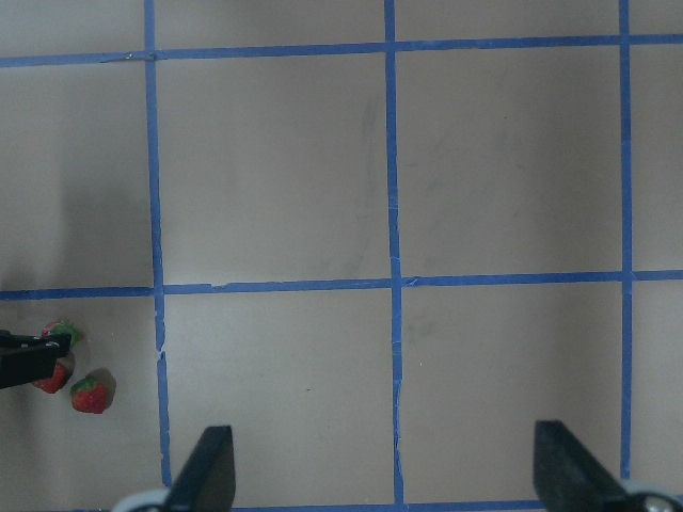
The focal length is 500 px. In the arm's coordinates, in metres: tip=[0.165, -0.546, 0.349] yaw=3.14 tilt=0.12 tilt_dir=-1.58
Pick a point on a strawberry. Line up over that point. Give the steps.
Strawberry: pixel (89, 392)
Spot straight below the gripper: (359, 319)
Error right in the picture ≈ -0.268 m
Error up in the picture ≈ -0.062 m
Picture right, in the arm's axes = (cos(yaw), sin(yaw)) = (cos(3.14), sin(3.14)) = (-1.000, 0.002)
Picture up, in the arm's axes = (-sin(yaw), cos(yaw)) = (-0.002, -1.000)
Move = error right × picture right + error up × picture up = -0.268 × (-1.000, 0.002) + (-0.062) × (-0.002, -1.000) = (0.268, 0.061) m
Goal = tip + move = (0.165, -0.546) + (0.268, 0.061) = (0.433, -0.485) m
Distance to move = √(0.268² + 0.061²) = 0.275 m
Lined up before the move (within 0.02 m)? 0.275 ≥ 0.02, so no
